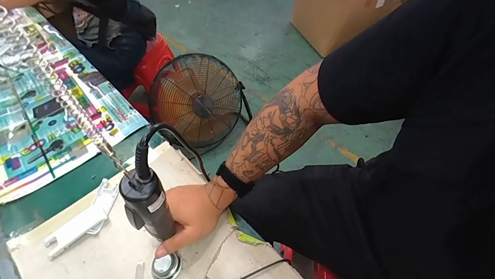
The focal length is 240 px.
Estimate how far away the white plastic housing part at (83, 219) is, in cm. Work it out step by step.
Opposite edges: (118, 187), (49, 259)
Real span ≈ 18.6 cm
Apparent span = √((118 − 49)² + (259 − 187)²) = 100 px
Depth = focal length × real span / apparent span = 240 × 18.6 / 100 = 44.6 cm
